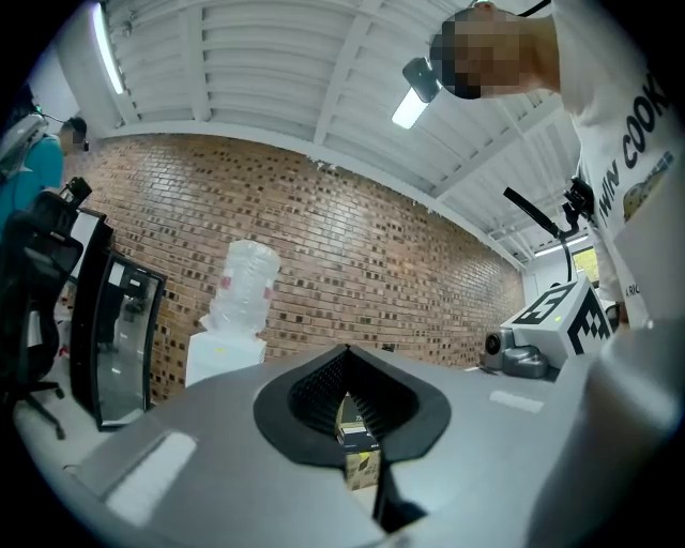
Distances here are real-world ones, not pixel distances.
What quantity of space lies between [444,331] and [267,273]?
1.634m

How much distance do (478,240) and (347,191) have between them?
2264 mm

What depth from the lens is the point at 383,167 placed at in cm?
175.5

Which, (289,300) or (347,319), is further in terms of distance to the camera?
(347,319)

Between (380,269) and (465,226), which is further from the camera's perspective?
(465,226)

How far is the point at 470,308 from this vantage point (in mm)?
1637

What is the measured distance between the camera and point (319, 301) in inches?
42.04

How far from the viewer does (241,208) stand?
1.014 meters

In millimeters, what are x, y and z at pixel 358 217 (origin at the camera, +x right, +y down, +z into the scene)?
(114, -465, 1343)

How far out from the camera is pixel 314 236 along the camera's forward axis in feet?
3.817

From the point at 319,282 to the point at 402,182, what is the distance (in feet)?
5.079

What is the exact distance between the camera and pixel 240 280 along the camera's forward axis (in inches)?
23.84

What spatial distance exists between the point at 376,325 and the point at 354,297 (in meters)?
0.277

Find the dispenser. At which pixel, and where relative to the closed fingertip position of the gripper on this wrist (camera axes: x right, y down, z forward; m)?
(224,359), offset (-0.460, 0.275, 0.369)

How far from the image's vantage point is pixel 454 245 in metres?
1.781

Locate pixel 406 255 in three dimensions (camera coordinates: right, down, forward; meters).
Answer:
(0.569, -0.153, 1.435)

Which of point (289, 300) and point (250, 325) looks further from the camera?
point (289, 300)

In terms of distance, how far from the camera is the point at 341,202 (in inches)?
52.02
